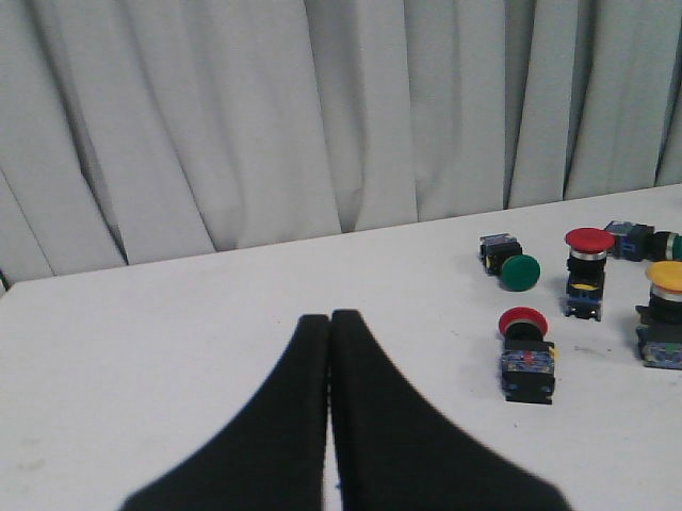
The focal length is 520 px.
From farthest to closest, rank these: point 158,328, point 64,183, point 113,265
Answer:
point 113,265 → point 64,183 → point 158,328

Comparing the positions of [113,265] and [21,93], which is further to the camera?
[113,265]

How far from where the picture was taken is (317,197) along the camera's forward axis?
663 mm

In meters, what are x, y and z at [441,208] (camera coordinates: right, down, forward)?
(0.134, -0.032, 0.700)

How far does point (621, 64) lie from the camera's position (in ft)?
2.034

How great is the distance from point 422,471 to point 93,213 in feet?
2.158

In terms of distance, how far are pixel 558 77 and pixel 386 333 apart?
0.372m

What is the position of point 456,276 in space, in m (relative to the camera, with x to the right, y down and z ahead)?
(0.125, 0.048, 0.568)

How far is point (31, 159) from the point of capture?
60.3 cm

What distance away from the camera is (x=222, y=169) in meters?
0.636

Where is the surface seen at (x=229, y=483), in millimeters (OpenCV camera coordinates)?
(-13, 29, 60)

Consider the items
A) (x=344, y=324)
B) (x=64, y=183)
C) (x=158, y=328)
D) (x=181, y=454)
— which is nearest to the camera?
(x=344, y=324)

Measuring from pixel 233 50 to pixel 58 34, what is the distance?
0.628ft

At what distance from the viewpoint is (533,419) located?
0.372 meters

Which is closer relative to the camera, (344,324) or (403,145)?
(344,324)

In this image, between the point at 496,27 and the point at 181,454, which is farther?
the point at 496,27

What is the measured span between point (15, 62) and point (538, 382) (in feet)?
1.947

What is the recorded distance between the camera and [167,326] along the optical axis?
0.545 m

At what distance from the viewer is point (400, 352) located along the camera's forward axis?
45.9cm

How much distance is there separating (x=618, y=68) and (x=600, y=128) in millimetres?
73

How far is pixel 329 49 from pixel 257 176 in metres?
0.171

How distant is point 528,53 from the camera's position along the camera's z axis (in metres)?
0.610

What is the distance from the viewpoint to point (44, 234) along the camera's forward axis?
649 millimetres
